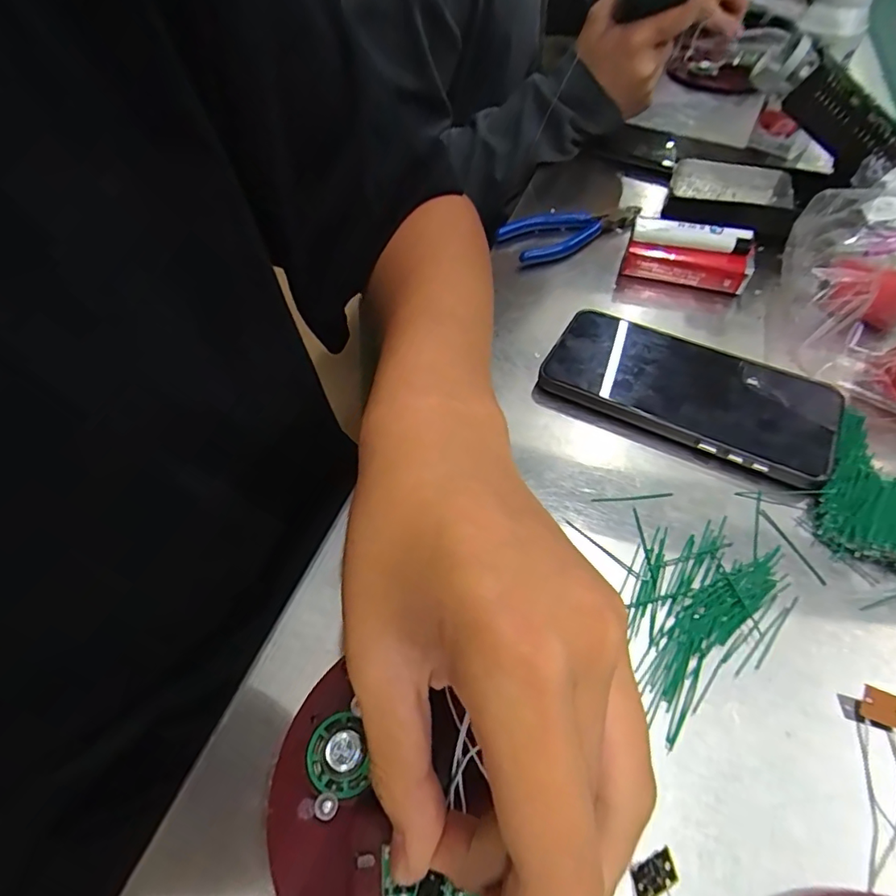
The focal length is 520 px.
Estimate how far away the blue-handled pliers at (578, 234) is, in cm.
43.9
